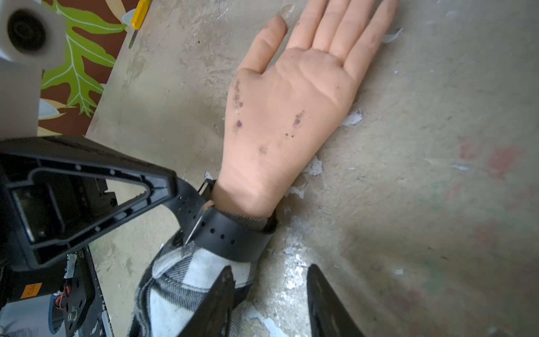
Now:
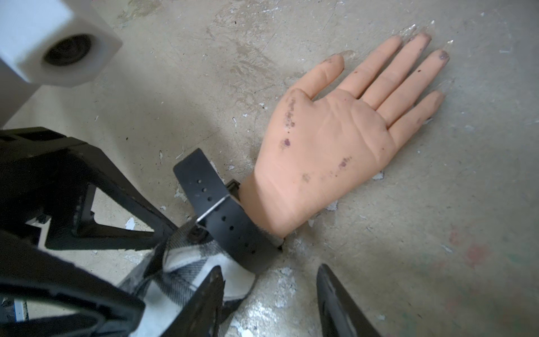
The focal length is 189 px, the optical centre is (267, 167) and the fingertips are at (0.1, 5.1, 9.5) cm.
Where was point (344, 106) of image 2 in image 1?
[291, 63]
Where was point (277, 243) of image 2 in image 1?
[258, 226]
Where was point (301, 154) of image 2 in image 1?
[254, 129]
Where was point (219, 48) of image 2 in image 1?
[192, 71]
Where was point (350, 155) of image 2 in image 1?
[303, 109]
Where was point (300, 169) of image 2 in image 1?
[256, 144]
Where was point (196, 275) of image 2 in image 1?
[185, 274]
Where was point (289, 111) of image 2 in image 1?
[236, 93]
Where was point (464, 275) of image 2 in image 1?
[492, 192]
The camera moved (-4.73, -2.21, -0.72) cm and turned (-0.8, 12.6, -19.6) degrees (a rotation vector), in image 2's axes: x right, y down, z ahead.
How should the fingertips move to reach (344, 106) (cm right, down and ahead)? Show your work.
Same point in image 1: (291, 63)
Lens distortion: small
Corrected for the turn = (291, 63) rotated by (0.8, -12.6, 19.6) degrees = (284, 69)
Parallax in x = 284 − 344 = -60 px
Pixels from centre = 284 − 267 = 17 px
Depth = (focal length × move right − pixels from centre × move ahead) / parallax = (189 × (-4.73) − 17 × (-0.72)) / (-60) = (-893.97 − (-12.24)) / (-60) = -881.73 / (-60) = 14.7 cm
Right of the camera ≈ 5.9 cm
Down from the camera ≈ -4.4 cm
Offset = (right, down, depth) − fingertips = (5.9, -4.4, 14.7) − (0.1, 5.1, 9.5) = (5.8, -9.5, 5.2) cm
Would closing now pinch that exact spot? no
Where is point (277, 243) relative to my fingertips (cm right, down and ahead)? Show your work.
Same point in image 1: (258, 226)
Lens distortion: small
Corrected for the turn = (258, 226) rotated by (0.8, -12.6, 19.6) degrees = (196, 212)
Parallax in x = 196 − 277 = -81 px
Pixels from centre = 196 − 267 = -71 px
Depth = (focal length × move right − pixels from centre × move ahead) / parallax = (189 × (-4.73) − (-71) × (-0.72)) / (-81) = (-893.97 − 51.12) / (-81) = -945.09 / (-81) = 11.7 cm
Right of the camera ≈ 0.6 cm
Down from the camera ≈ 4.4 cm
Offset = (right, down, depth) − fingertips = (0.6, 4.4, 11.7) − (0.1, 5.1, 9.5) = (0.5, -0.7, 2.2) cm
Would closing now pinch that exact spot? no
